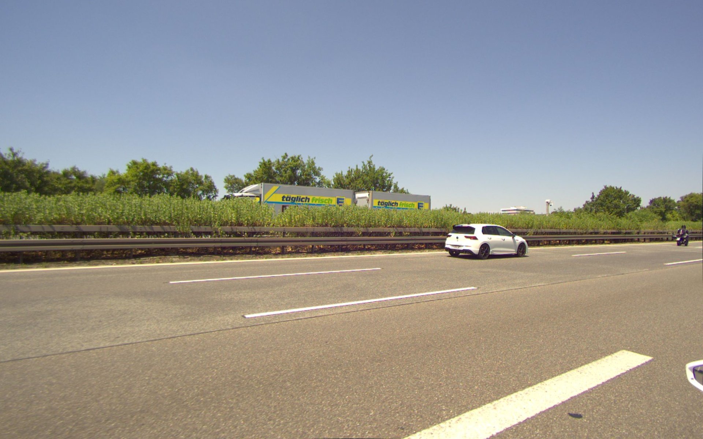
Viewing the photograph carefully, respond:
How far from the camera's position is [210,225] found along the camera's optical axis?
42.4ft

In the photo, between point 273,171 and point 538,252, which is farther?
point 273,171

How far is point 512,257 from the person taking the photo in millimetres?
14594

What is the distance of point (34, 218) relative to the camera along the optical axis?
10404mm

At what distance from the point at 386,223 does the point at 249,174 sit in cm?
2477

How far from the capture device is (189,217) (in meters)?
12.7

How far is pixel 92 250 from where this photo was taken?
38.1 feet

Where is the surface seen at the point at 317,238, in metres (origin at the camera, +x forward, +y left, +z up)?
(15.25, 1.56, -0.66)

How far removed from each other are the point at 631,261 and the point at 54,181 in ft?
120

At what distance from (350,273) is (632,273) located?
8467 mm

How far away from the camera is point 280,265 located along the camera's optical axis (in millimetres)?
11171

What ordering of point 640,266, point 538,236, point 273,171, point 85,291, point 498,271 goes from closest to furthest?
point 85,291 → point 498,271 → point 640,266 → point 538,236 → point 273,171

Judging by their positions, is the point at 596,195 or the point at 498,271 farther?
the point at 596,195

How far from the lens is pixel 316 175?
42086 millimetres

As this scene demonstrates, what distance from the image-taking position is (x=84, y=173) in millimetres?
29992

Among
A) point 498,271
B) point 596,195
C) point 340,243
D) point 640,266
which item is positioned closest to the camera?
point 498,271

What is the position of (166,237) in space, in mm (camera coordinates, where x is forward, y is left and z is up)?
(12027, 6258, -503)

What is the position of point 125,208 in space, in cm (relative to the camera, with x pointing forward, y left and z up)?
(1182, 750, 42)

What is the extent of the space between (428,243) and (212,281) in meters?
8.24

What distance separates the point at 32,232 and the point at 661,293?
16645 mm

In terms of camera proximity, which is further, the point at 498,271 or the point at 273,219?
the point at 273,219

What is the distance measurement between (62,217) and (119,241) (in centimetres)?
167

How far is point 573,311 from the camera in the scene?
6085mm
